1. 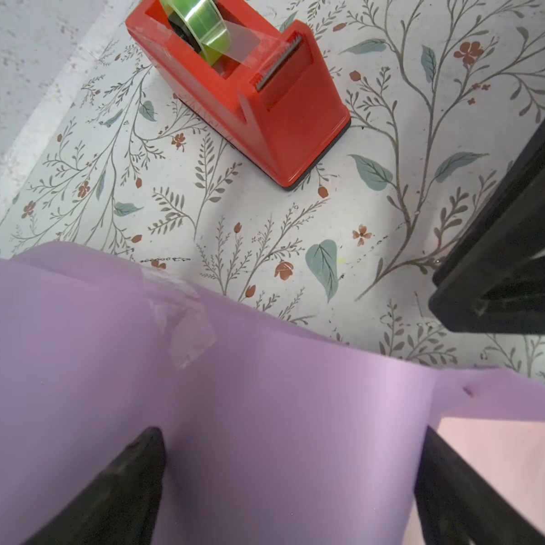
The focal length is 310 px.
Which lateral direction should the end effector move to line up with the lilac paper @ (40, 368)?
left
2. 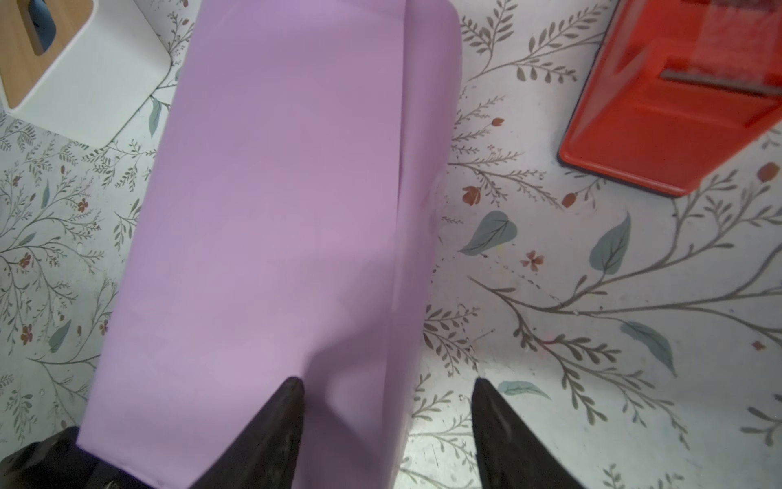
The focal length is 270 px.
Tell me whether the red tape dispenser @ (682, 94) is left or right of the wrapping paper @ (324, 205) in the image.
right
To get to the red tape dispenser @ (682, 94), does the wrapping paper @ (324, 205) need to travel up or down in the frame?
up
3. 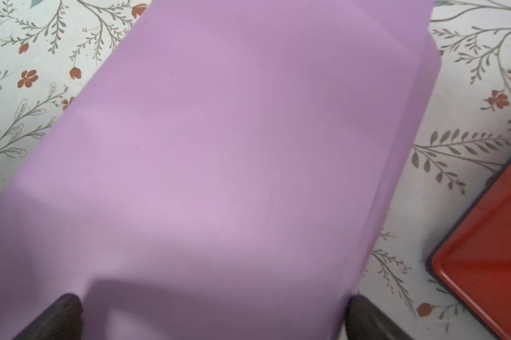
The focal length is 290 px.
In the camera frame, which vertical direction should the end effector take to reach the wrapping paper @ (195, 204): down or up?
up
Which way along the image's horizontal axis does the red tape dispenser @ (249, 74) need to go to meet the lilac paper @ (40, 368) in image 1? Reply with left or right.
left
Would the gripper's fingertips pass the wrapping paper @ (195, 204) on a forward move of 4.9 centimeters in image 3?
Yes
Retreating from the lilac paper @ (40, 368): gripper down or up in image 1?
down
